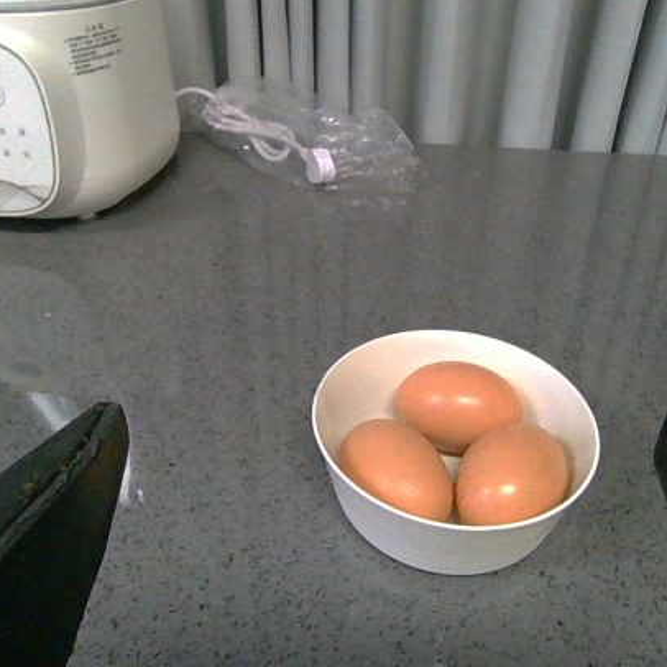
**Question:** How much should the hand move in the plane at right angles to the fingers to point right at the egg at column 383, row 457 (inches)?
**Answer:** right: 0.5 in, down: 4.7 in

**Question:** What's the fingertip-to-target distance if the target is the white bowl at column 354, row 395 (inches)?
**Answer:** 8.0 in

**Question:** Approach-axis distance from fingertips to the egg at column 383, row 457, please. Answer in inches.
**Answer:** 4.4 in

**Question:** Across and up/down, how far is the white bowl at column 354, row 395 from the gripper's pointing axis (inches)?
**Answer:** right: 0.1 in, down: 5.0 in

